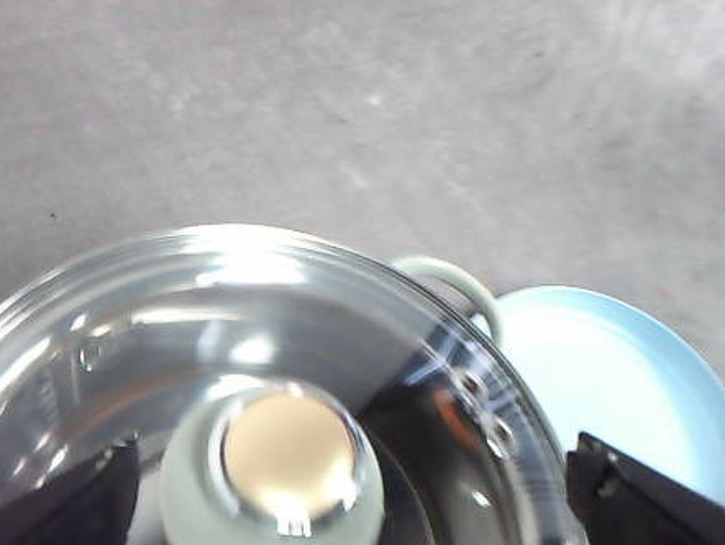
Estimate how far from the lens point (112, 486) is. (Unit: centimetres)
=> 11.5 centimetres
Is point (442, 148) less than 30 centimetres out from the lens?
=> no
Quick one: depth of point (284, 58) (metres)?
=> 0.610 metres
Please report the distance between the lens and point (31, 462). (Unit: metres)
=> 0.276 metres
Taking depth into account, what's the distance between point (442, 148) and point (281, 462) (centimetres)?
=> 42.1 centimetres
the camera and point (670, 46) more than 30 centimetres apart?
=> yes
